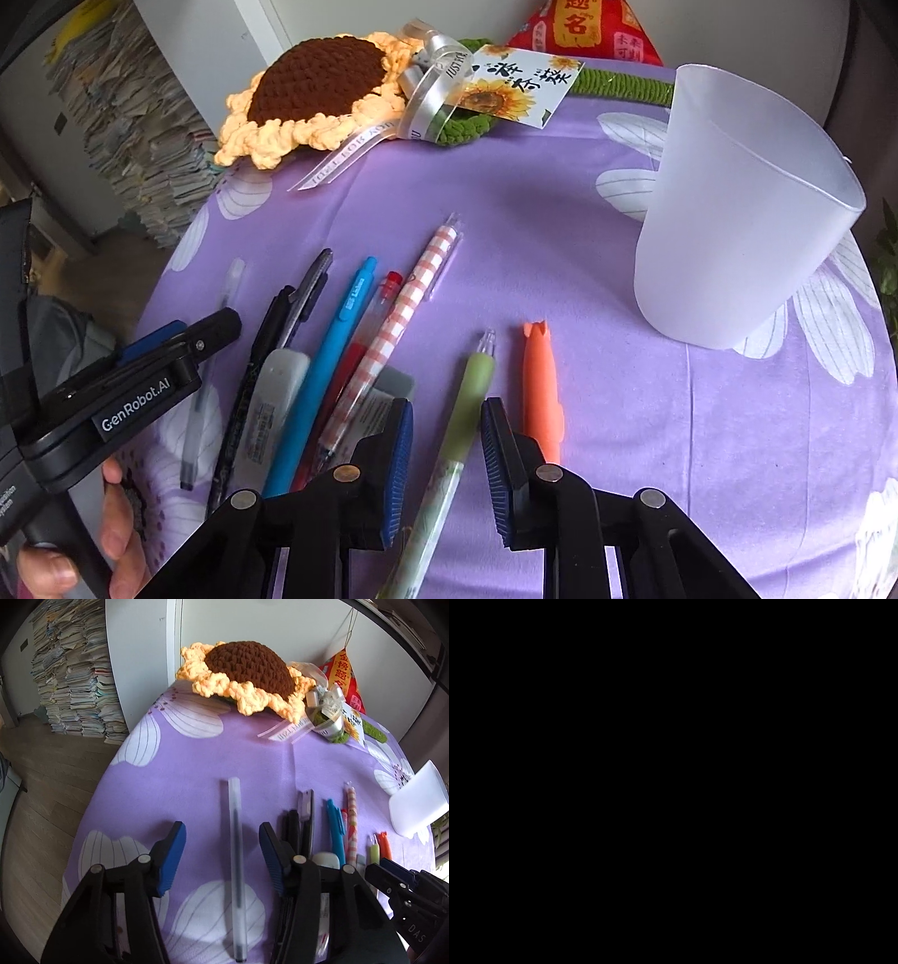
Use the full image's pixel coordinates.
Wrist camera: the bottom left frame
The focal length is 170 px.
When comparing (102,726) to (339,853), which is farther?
(102,726)

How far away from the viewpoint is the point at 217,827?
128 mm

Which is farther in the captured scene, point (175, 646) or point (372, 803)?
point (175, 646)

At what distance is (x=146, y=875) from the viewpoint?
0.219ft

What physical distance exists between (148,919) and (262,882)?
0.09 meters

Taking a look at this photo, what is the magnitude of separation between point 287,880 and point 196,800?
96mm

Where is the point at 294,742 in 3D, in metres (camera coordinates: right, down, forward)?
(0.084, -0.048, 0.194)

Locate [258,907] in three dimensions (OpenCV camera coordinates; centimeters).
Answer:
(2.3, 8.8, 9.6)

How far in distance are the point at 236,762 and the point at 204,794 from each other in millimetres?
48

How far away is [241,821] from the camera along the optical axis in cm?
13.3

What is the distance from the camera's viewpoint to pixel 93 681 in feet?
1.74

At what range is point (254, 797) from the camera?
0.15m

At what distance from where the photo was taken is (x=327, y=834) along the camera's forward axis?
0.438 ft

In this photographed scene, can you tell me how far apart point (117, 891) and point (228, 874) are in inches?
2.93

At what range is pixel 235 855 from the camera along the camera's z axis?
11.7 cm

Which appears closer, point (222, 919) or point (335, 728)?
point (222, 919)

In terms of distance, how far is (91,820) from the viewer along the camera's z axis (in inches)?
4.43

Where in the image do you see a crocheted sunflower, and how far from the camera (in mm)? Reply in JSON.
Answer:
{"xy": [247, 672], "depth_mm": 167}

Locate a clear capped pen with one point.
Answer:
(236, 852)
